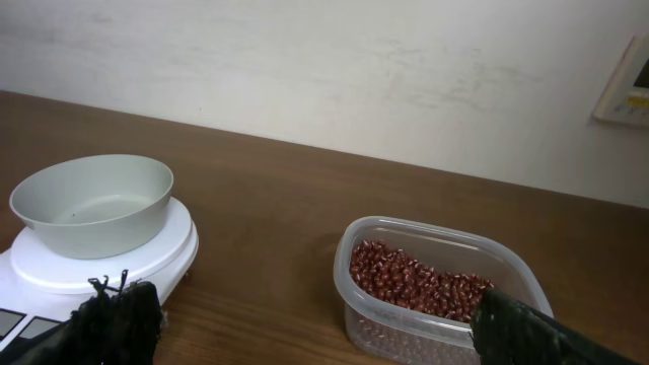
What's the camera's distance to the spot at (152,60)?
~0.619 m
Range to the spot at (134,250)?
~0.284 m
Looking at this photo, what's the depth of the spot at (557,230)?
~0.475 m
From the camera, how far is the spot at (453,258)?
~0.313 m
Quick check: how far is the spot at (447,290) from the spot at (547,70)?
~0.417 m
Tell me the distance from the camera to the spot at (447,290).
~0.297 m
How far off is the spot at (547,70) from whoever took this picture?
~0.507 m
